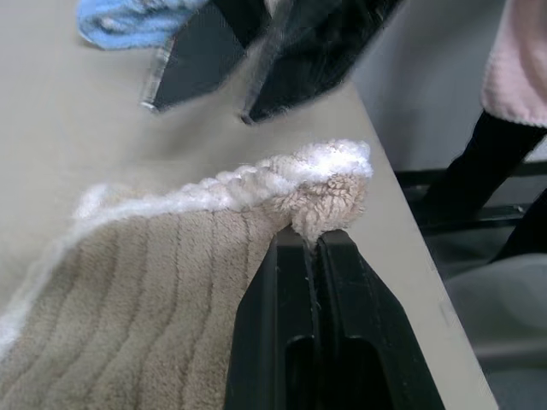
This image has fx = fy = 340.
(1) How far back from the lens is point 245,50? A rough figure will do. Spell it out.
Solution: Fourteen centimetres
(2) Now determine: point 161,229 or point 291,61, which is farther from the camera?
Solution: Point 161,229
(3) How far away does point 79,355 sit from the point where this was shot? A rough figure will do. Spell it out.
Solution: Ten centimetres
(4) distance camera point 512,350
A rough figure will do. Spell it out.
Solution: Twenty-eight centimetres
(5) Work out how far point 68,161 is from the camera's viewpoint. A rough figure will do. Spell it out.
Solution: Twenty centimetres
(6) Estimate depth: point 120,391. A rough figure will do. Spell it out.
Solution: Eight centimetres
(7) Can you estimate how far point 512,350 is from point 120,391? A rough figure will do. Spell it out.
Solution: Thirty-two centimetres
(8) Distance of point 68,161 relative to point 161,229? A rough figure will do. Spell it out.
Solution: Thirteen centimetres
